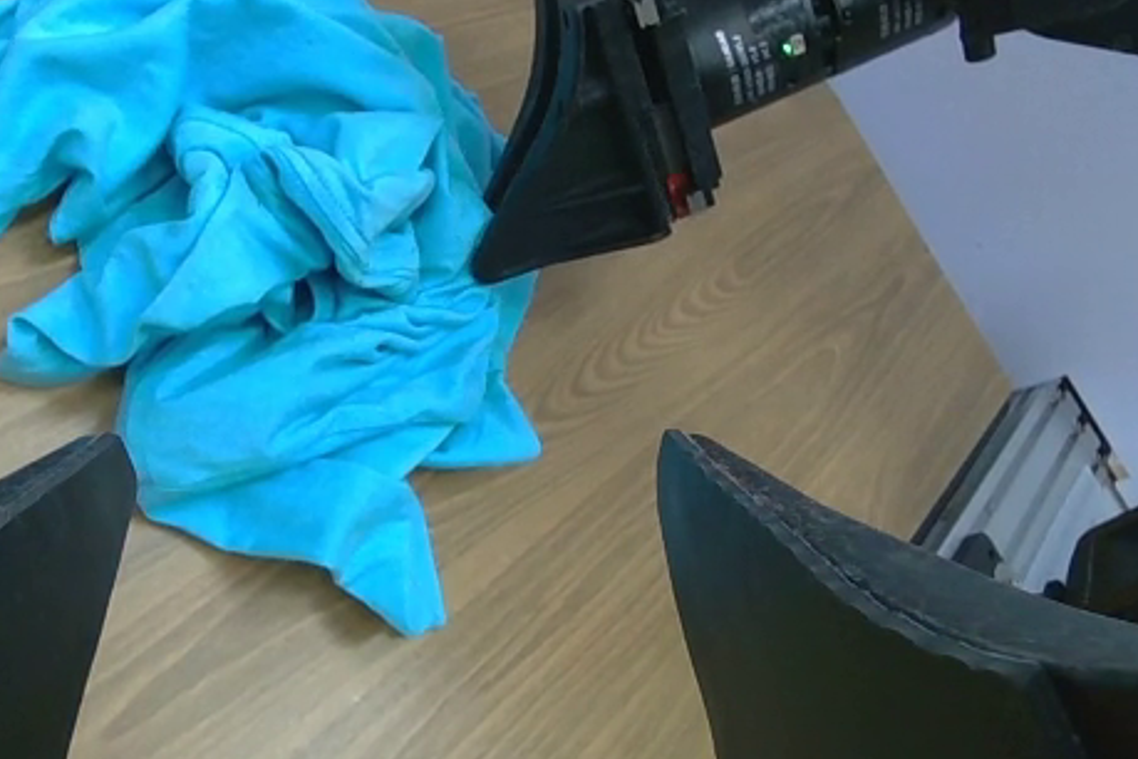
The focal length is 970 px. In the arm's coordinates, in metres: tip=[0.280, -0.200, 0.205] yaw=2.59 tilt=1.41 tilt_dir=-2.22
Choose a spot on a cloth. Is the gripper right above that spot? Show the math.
Cloth: pixel (261, 152)
Going straight down, the gripper lands at: (70, 658)
Offset right in the picture ~ 0.018 m
Offset up in the picture ~ 0.153 m
Picture right, in the arm's axes = (cos(yaw), sin(yaw)) = (cos(2.59), sin(2.59)) = (-0.852, 0.524)
Picture up, in the arm's axes = (-sin(yaw), cos(yaw)) = (-0.524, -0.852)
Move = offset right * picture right + offset up * picture up = 0.018 * (-0.852, 0.524) + 0.153 * (-0.524, -0.852) = (-0.096, -0.121) m
Goal = tip + move = (0.280, -0.200) + (-0.096, -0.121) = (0.184, -0.321) m
Distance to move = sqrt((-0.096)**2 + (-0.121)**2) = 0.154 m
Lined up (within 0.02 m)? 0.154 >= 0.02, so no
